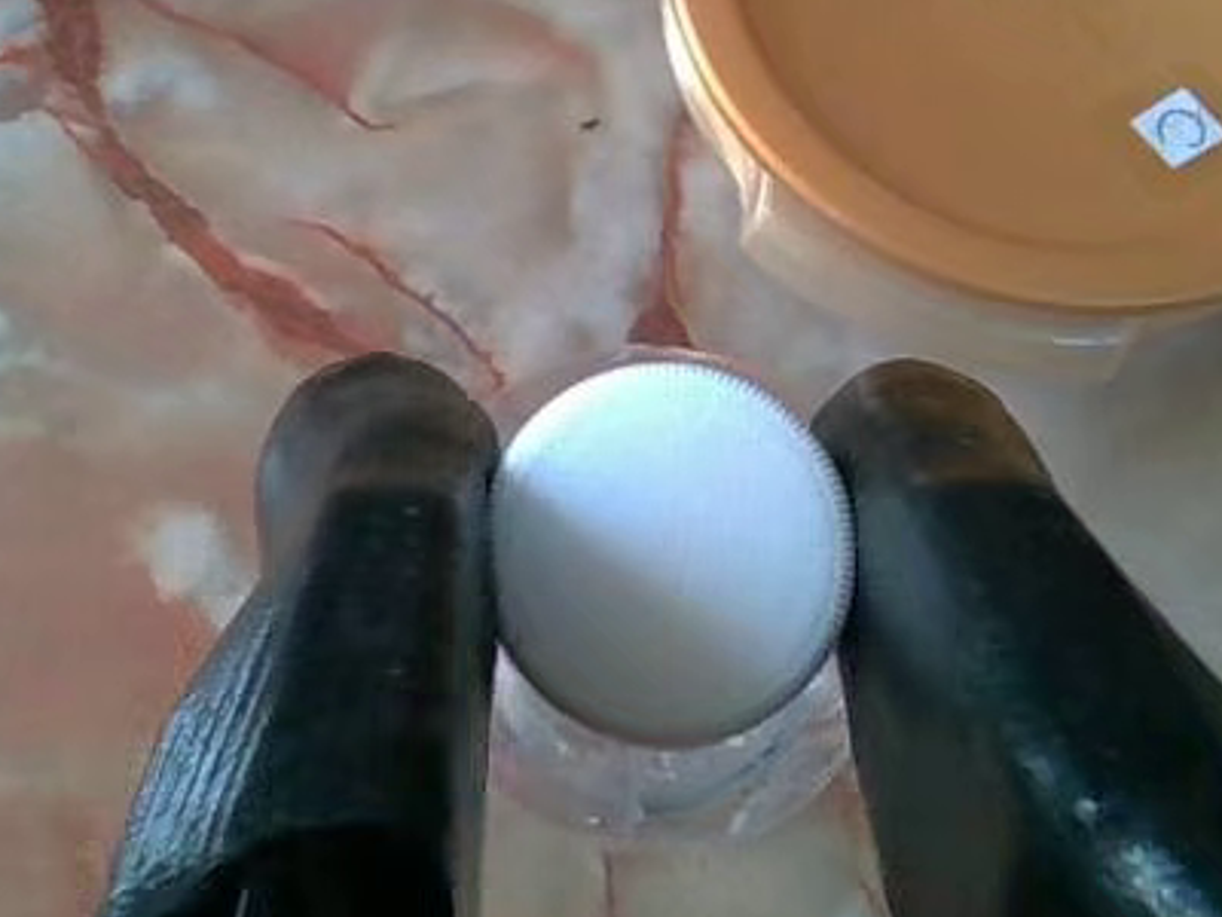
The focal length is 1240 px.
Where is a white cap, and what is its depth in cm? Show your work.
Location: (670, 521)
Edge pixels: (673, 362), (673, 744)
Span in the image = 744 - 362 = 382 px
Real span ≈ 2.7 cm
Depth = focal length * real span / span in the image = 1240 * 2.7 / 382 = 8.8 cm
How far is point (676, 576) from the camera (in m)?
0.085
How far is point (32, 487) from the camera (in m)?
0.204
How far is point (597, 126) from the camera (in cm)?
22.3
